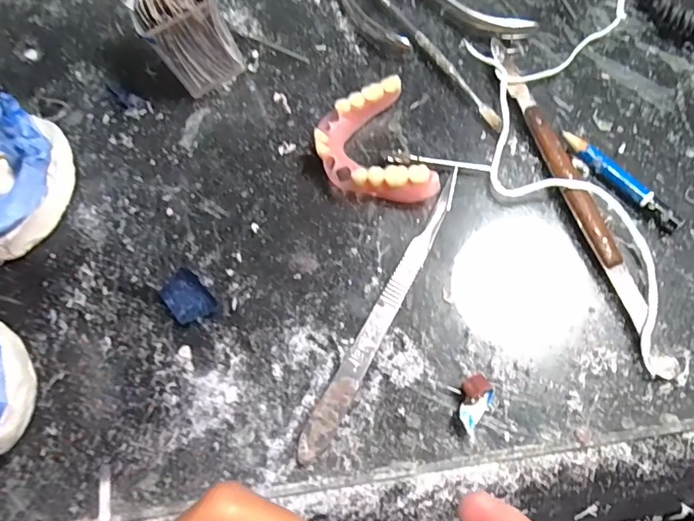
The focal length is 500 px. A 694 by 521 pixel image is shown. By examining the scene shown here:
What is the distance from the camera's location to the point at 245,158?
0.809 ft

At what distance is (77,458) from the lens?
220 mm

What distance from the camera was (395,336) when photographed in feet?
0.71

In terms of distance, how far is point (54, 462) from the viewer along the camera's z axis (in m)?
0.22

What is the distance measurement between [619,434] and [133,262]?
22.5cm

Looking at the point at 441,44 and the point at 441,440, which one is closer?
the point at 441,440

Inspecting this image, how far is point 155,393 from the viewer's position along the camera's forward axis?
22.2 centimetres

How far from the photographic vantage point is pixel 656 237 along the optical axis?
0.22m

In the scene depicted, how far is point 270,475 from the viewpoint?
0.683 ft

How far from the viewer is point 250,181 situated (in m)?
0.24

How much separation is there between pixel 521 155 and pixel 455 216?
0.149 ft

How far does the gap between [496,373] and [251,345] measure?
0.346 ft

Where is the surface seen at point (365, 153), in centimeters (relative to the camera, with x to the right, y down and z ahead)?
(0.9, -5.3, 24.3)

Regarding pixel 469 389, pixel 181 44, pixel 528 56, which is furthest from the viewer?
pixel 528 56

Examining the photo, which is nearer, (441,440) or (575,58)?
(441,440)

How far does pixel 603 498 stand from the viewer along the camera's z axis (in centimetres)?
19.7

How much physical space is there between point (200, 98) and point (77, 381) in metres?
0.14

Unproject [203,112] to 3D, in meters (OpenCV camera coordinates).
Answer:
(-0.072, -0.076, 0.254)

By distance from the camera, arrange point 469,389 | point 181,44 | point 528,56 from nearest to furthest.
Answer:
1. point 469,389
2. point 181,44
3. point 528,56

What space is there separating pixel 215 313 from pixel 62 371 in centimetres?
6.8

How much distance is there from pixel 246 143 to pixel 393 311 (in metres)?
0.11

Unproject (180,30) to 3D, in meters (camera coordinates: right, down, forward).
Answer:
(-0.072, -0.100, 0.217)
